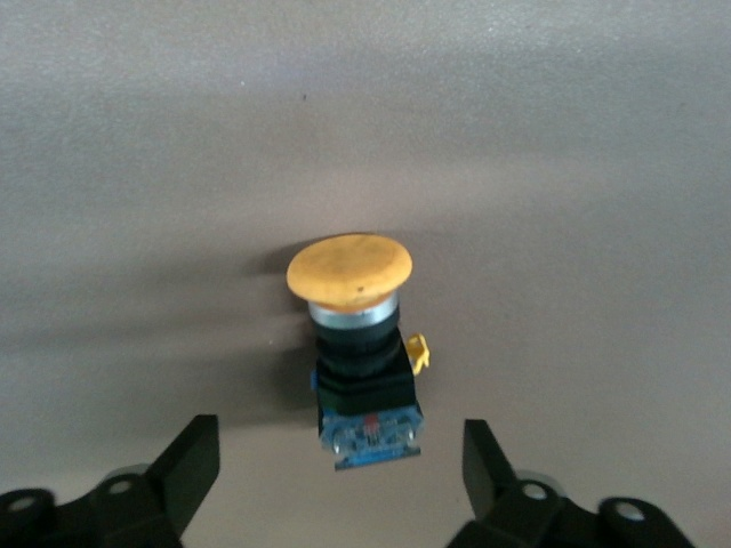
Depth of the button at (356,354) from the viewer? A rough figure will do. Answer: 143 millimeters
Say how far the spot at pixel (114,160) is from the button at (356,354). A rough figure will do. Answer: 95 millimeters
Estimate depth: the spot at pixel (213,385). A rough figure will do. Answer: 169 millimeters
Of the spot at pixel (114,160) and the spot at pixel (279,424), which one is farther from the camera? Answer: the spot at pixel (279,424)
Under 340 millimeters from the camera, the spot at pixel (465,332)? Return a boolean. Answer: true
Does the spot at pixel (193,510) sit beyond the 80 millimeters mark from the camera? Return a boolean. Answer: true
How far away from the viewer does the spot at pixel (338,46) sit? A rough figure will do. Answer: 128 millimeters
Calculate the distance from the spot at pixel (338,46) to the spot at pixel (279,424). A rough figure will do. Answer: 140 millimeters
